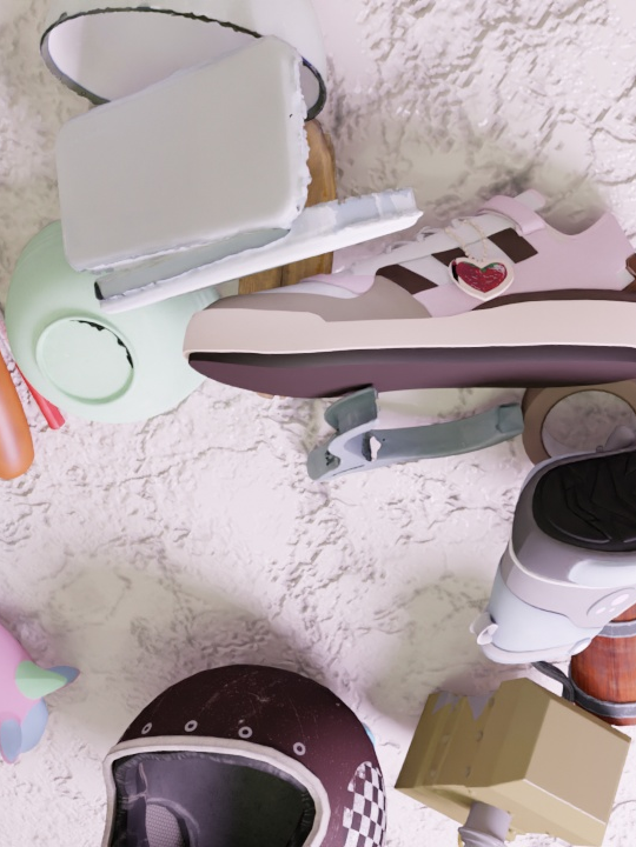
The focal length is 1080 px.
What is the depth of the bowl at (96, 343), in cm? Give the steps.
Edges: (7, 295), (203, 380)
Actual span parallel to the image plane ≈ 14.4 cm
Span in pixels = √((203 - 7)² + (380 - 295)²) = 214 px
Distance from the camera = focal length × actual span / span in pixels = 1080 × 14.4 / 214 = 72.7 cm
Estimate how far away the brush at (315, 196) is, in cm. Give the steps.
Edges: (317, 119), (242, 295)
Actual span parallel to the image plane ≈ 12.4 cm
Span in pixels = √((317 - 242)² + (295 - 119)²) = 191 px
Distance from the camera = focal length × actual span / span in pixels = 1080 × 12.4 / 191 = 70.1 cm
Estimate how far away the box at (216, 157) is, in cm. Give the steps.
Edges: (97, 293), (415, 196)
Actual span parallel to the image plane ≈ 18.5 cm
Span in pixels = √((415 - 97)² + (293 - 196)²) = 332 px
Distance from the camera = focal length × actual span / span in pixels = 1080 × 18.5 / 332 = 60.2 cm
